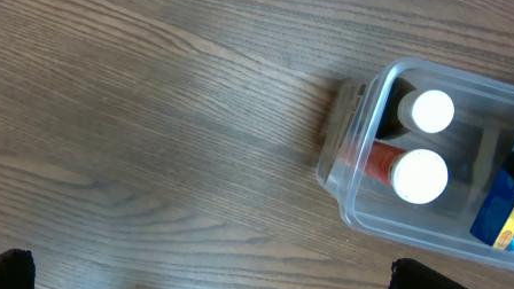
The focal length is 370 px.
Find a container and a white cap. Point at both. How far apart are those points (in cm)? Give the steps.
Container: pixel (496, 104), depth ≈ 37.2 cm
White cap: pixel (419, 173), depth ≈ 22.7 cm
Gap across the image ≈ 16.9 cm
Depth gap = 37.2 − 22.7 = 14.5 cm
Total distance = √(gap across the image² + depth gap²) = √(16.9² + 14.5²) = 22.3 cm
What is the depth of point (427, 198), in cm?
22.7
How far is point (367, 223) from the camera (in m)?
0.290
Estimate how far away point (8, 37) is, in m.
0.335
